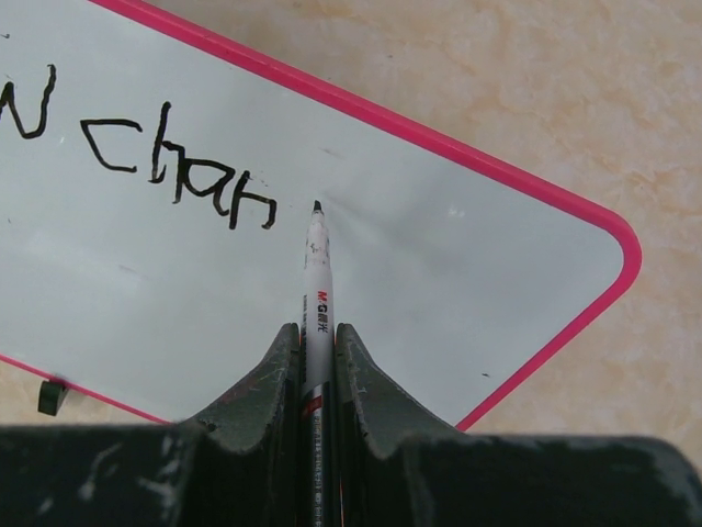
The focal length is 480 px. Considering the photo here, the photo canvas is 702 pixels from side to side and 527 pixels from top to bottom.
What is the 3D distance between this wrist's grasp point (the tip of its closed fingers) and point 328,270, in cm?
1.9

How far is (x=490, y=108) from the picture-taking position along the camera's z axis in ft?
1.330

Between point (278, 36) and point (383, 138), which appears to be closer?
point (383, 138)

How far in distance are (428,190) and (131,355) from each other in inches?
8.53

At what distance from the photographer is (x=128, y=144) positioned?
0.189 metres

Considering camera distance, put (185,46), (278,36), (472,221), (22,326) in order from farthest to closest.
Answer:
(278,36)
(22,326)
(472,221)
(185,46)

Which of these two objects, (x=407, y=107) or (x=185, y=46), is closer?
(x=185, y=46)

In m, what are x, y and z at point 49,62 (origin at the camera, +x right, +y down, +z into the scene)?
(-0.113, -0.075, 0.173)

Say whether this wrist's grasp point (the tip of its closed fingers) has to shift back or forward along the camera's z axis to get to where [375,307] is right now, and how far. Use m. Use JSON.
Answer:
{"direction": "forward", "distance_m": 0.072}

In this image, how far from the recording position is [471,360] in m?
0.230

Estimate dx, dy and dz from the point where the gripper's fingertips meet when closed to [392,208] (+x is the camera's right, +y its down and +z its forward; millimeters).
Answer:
(25, -43, 36)

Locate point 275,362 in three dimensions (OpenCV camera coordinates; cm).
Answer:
(-1.6, 2.1, 10.1)

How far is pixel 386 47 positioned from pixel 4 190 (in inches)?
11.83

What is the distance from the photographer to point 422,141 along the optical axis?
0.545ft

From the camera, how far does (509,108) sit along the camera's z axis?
1.337ft

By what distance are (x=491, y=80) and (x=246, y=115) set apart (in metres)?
0.300

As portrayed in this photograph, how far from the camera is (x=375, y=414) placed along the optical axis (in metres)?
0.076

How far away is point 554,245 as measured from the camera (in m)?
0.182

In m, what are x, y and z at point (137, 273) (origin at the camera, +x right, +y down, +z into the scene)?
(-0.110, 0.005, 0.239)

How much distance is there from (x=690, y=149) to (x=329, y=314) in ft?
1.441

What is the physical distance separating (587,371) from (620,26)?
0.302 meters

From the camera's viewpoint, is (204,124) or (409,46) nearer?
(204,124)

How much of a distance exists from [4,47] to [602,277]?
9.63 inches

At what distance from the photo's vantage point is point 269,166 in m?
0.184

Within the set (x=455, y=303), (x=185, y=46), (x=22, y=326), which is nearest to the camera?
(x=185, y=46)

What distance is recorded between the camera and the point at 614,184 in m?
0.417

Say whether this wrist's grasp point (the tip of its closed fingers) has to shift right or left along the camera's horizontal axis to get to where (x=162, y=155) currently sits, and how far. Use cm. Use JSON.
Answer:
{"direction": "left", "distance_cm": 6.7}
